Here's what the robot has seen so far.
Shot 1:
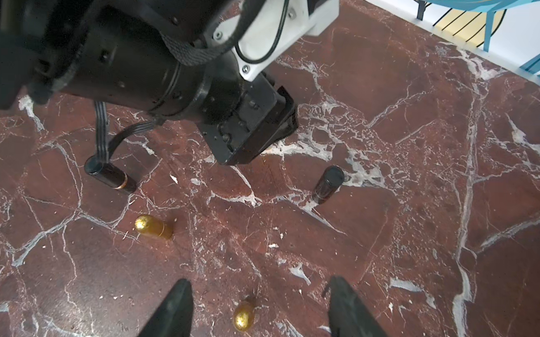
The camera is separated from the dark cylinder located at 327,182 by 27.9 cm.
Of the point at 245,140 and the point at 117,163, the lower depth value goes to the point at 245,140.
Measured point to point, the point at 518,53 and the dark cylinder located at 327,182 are 40.3 cm apart.
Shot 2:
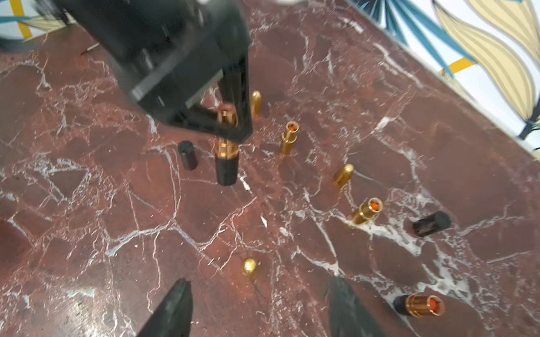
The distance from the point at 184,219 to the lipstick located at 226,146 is 17.9 cm.
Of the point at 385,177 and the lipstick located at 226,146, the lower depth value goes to the lipstick located at 226,146.
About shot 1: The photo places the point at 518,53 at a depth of 43.0 cm.
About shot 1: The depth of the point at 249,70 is 19.1 cm.
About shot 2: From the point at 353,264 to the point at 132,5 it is 34.9 cm.
